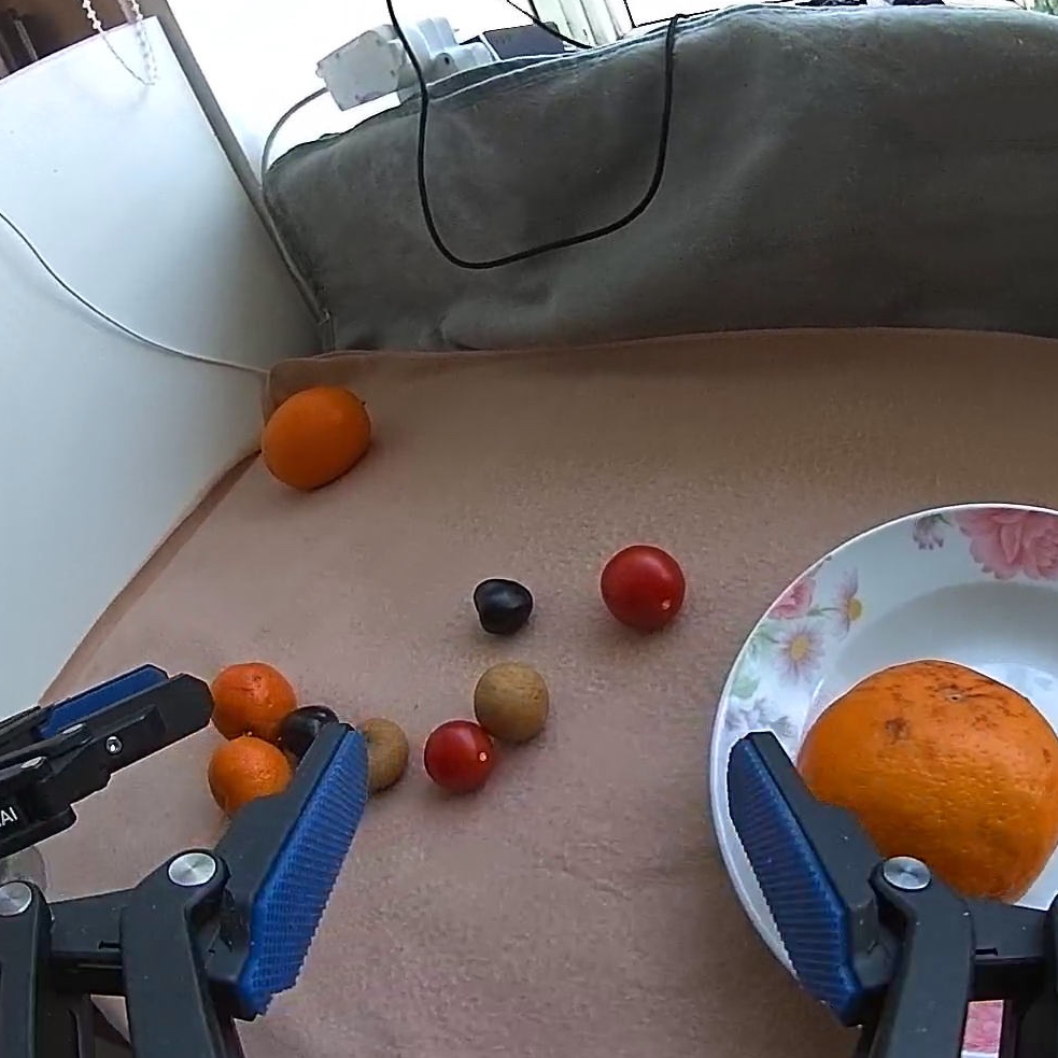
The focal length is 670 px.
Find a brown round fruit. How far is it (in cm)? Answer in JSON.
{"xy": [510, 703], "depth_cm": 22.6}
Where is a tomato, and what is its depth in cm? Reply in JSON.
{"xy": [642, 581], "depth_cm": 24.5}
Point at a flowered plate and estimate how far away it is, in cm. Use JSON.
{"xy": [1054, 605], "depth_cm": 17.7}
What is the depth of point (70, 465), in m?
0.374
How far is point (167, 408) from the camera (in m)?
0.436
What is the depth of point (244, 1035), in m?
0.173
